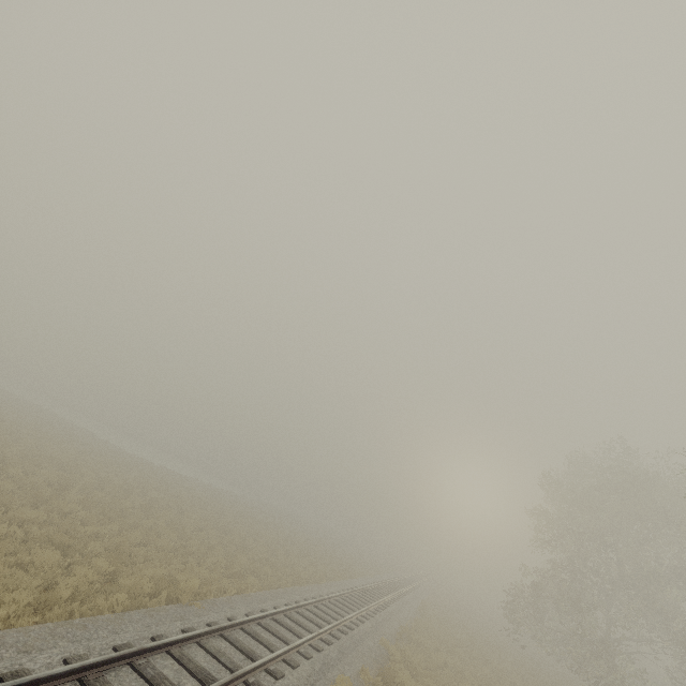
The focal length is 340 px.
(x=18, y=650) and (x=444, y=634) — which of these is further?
(x=444, y=634)

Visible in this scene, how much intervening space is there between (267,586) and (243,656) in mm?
8759

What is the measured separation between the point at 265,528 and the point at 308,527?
21.3 meters

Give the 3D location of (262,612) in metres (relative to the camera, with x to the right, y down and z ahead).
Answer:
(-2.88, 9.59, 12.20)

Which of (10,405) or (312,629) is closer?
(312,629)

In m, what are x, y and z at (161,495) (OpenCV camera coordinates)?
(-13.67, 11.49, 25.81)

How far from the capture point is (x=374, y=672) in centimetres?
1234

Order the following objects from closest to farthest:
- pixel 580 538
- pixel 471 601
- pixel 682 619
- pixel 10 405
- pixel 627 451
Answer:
1. pixel 682 619
2. pixel 580 538
3. pixel 627 451
4. pixel 10 405
5. pixel 471 601

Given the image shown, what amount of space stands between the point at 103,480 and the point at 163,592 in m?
14.4

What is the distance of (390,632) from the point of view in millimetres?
17672

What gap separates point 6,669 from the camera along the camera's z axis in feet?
17.9

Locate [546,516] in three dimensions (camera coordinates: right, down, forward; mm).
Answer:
(15193, 12948, 25656)

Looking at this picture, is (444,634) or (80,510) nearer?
(80,510)

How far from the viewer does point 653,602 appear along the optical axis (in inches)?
848

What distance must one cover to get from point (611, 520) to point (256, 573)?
991 inches

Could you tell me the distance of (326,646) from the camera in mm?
11906

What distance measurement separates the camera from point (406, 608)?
25.9 m

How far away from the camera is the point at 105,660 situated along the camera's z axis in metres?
6.27

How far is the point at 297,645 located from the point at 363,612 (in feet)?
30.9

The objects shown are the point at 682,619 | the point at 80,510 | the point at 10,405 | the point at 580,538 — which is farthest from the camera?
the point at 10,405
